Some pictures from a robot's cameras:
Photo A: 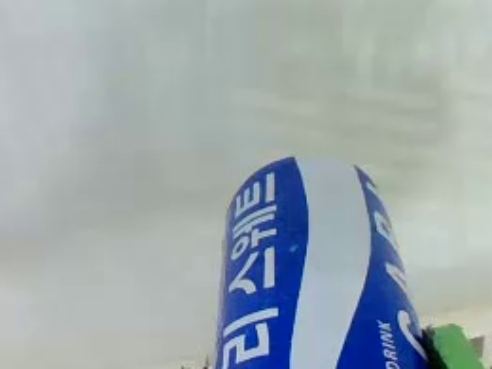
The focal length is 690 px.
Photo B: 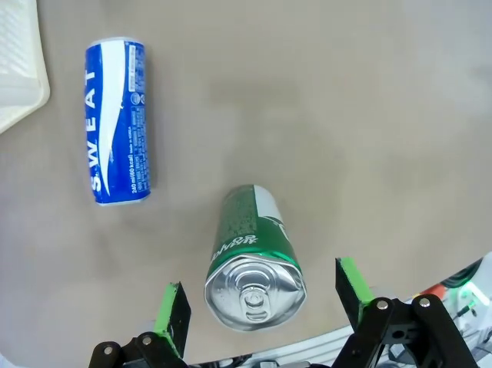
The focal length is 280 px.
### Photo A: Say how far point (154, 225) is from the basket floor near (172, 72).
roughly 6.6 cm

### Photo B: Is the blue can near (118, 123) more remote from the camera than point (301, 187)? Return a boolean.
false

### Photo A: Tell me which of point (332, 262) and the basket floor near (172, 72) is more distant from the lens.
the basket floor near (172, 72)

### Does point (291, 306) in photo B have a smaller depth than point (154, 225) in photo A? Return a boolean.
true

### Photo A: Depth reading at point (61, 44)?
roughly 26.3 cm

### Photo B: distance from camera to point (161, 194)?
roughly 25.5 cm

